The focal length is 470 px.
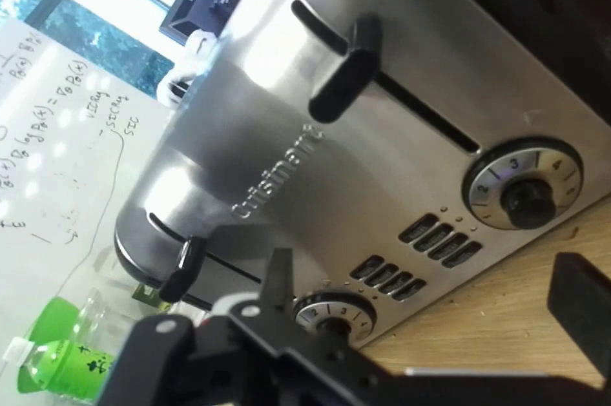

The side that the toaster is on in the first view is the right.
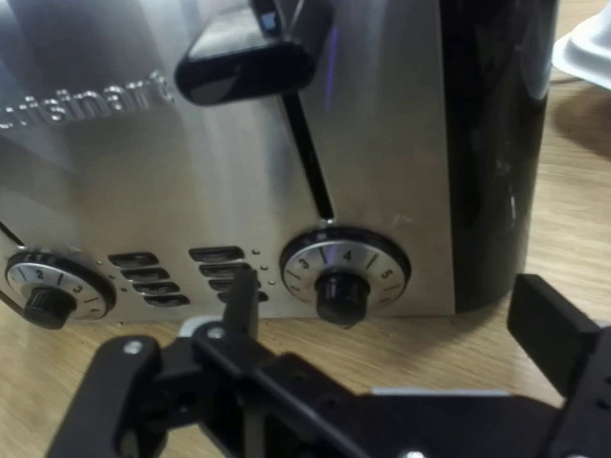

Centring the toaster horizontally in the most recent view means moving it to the right.
